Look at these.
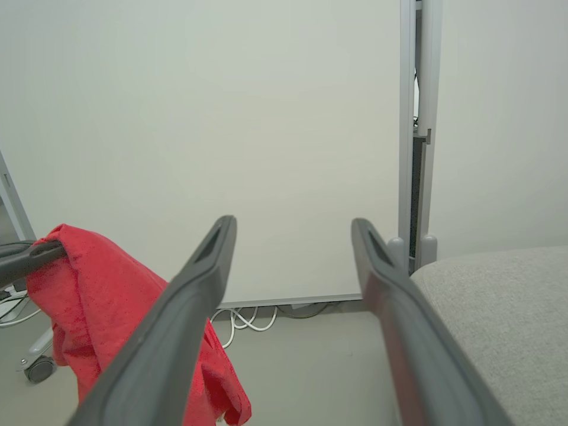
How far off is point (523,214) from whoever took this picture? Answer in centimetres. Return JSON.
{"estimate_cm": 66.9}

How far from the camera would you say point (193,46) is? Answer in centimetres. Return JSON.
{"estimate_cm": 59.9}

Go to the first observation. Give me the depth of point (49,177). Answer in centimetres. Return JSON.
{"estimate_cm": 73.6}

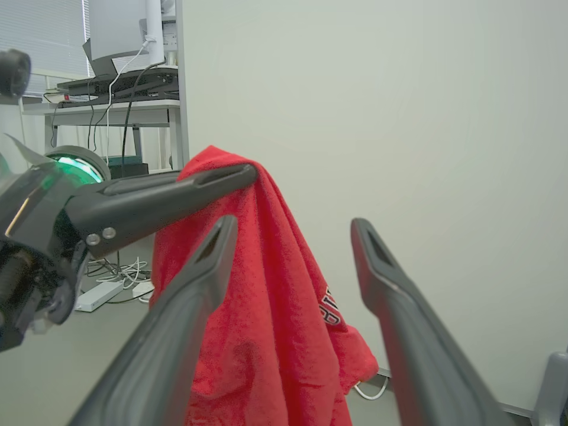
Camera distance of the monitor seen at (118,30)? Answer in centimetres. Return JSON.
{"estimate_cm": 114.7}

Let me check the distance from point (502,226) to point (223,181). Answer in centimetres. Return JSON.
{"estimate_cm": 62.9}

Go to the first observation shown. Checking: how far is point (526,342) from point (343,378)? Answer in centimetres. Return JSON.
{"estimate_cm": 47.9}

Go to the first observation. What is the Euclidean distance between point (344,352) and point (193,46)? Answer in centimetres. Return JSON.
{"estimate_cm": 78.3}

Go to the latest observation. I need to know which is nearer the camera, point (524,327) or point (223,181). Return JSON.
{"estimate": "point (223,181)"}

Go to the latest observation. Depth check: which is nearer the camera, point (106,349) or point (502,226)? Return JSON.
{"estimate": "point (502,226)"}

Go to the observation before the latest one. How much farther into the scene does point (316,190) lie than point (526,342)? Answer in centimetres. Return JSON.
{"estimate_cm": 43.1}

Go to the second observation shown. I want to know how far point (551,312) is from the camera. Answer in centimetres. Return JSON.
{"estimate_cm": 54.2}

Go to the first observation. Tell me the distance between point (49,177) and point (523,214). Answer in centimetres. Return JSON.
{"estimate_cm": 117.9}

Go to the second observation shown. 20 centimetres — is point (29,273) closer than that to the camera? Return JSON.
{"estimate": true}

